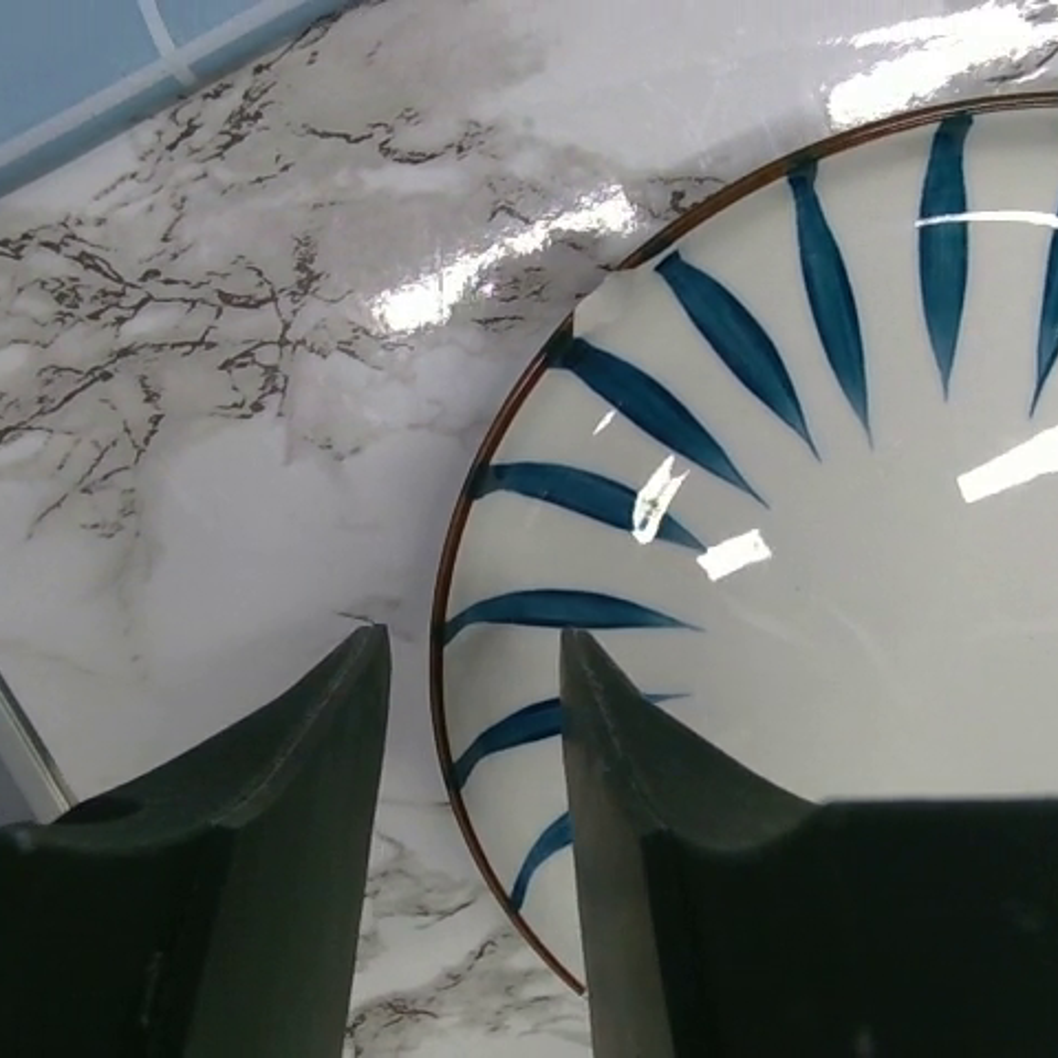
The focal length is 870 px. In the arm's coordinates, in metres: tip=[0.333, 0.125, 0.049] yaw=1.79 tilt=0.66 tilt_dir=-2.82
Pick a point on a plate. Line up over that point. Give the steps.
Plate: pixel (854, 461)
Going straight down, the gripper lands at: (488, 609)
Offset right in the picture ≈ 0.069 m
Offset up in the picture ≈ 0.029 m
Picture right, in the arm's axes = (cos(yaw), sin(yaw)) = (cos(1.79), sin(1.79)) = (-0.217, 0.976)
Picture up, in the arm's axes = (-sin(yaw), cos(yaw)) = (-0.976, -0.217)
Move = offset right × picture right + offset up × picture up = 0.069 × (-0.217, 0.976) + 0.029 × (-0.976, -0.217) = (-0.043, 0.061) m
New position = tip + move = (0.333, 0.125) + (-0.043, 0.061) = (0.290, 0.186) m
Length of the move = √((-0.043)² + 0.061²) = 0.075 m
Lined up already (within 0.02 m)? 0.075 ≥ 0.02, so no
